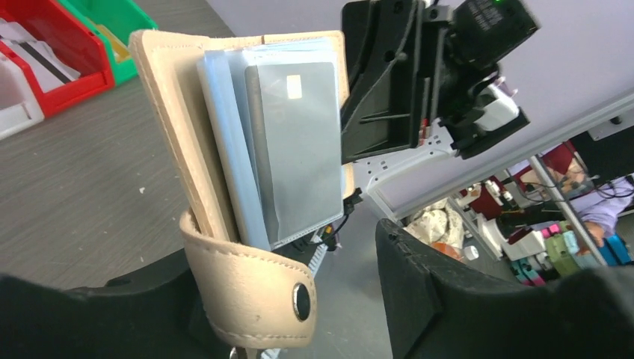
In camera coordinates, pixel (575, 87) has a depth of 68 cm.
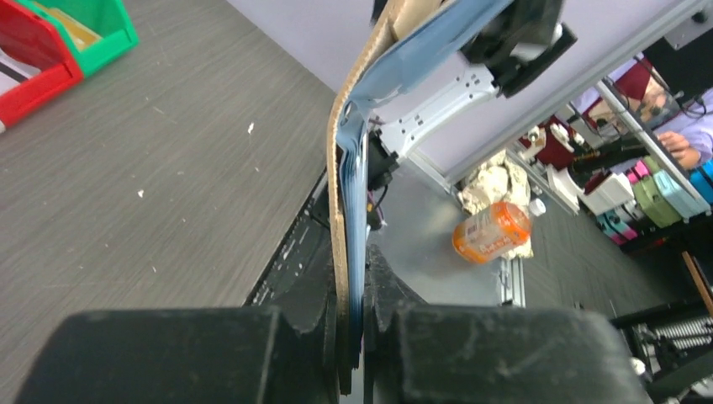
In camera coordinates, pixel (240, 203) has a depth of 56 cm.
